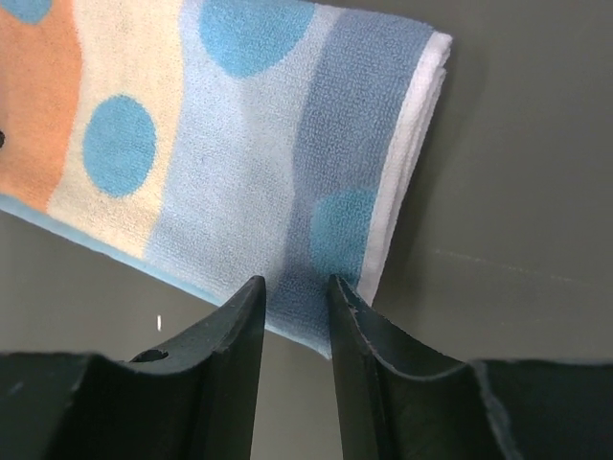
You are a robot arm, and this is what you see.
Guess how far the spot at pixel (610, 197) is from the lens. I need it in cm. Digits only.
12.5

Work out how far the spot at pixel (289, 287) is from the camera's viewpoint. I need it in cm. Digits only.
14.9

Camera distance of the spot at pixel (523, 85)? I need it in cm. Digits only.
13.2

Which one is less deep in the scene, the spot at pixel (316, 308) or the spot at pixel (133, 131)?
spot at pixel (316, 308)

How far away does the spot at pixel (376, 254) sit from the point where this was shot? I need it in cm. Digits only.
13.5

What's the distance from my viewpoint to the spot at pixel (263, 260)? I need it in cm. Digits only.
15.4

